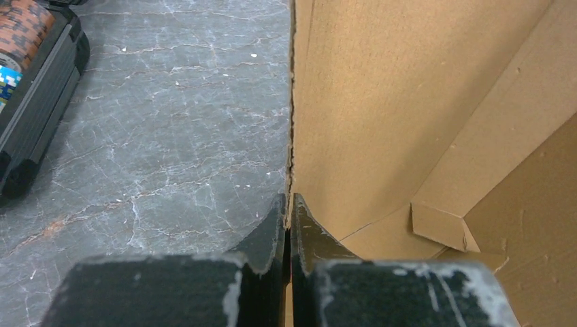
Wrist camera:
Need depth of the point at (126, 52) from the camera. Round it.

About 35cm.

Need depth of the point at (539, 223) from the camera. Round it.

About 23cm.

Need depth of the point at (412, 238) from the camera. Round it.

About 30cm.

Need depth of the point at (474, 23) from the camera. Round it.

About 17cm.

